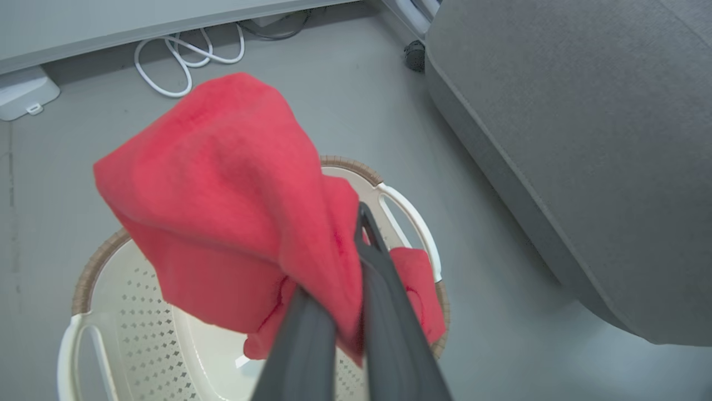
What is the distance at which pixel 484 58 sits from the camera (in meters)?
0.37

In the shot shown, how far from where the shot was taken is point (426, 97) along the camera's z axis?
58.7cm

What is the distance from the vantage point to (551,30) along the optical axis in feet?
0.95

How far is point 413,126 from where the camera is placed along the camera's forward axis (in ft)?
1.80

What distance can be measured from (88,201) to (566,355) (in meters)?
0.76

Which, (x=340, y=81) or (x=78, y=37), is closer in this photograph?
(x=78, y=37)

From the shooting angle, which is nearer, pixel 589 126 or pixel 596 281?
pixel 589 126

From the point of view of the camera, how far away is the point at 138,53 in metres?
0.48

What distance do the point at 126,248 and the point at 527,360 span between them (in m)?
0.54

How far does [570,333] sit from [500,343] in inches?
5.36

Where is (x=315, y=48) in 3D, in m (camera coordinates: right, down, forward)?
(-0.084, -0.311, 0.583)

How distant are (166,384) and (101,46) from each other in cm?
49.0

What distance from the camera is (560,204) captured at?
13.46 inches

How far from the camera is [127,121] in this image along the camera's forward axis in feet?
1.41

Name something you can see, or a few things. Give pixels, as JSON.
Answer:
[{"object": "soft red fabric garment", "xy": [222, 184]}]

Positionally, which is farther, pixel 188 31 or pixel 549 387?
pixel 188 31

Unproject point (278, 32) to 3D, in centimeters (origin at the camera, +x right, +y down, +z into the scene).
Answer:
(-16.2, -34.2, 57.4)

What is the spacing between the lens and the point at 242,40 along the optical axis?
53.9 centimetres
